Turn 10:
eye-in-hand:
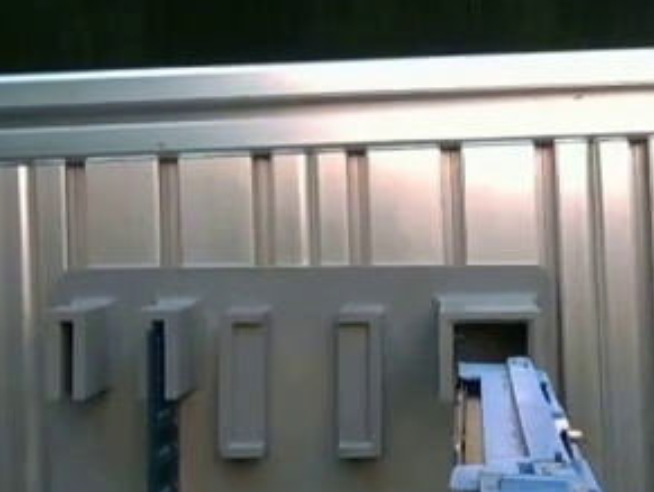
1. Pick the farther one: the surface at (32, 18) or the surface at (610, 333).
the surface at (32, 18)
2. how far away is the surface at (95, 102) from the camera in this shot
about 387 millimeters
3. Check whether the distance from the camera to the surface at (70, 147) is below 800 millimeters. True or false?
true
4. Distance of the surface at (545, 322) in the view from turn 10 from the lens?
about 357 millimeters
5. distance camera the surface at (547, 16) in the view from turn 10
about 1134 millimeters
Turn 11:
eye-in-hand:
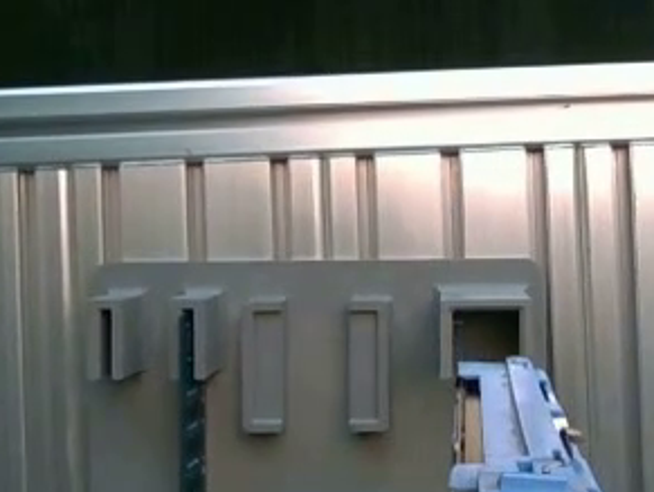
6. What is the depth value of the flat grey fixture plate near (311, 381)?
about 408 millimeters
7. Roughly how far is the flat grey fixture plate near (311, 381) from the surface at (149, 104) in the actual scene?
about 147 millimeters
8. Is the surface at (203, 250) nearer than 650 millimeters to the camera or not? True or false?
true
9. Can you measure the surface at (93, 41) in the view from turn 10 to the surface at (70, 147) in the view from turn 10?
about 901 millimeters
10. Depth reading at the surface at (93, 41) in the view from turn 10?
about 1236 millimeters
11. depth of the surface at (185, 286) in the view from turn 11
about 417 millimeters
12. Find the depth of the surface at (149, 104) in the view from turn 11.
about 424 millimeters
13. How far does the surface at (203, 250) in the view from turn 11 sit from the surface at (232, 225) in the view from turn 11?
about 18 millimeters
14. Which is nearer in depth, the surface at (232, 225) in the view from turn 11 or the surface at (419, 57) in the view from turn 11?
the surface at (232, 225) in the view from turn 11
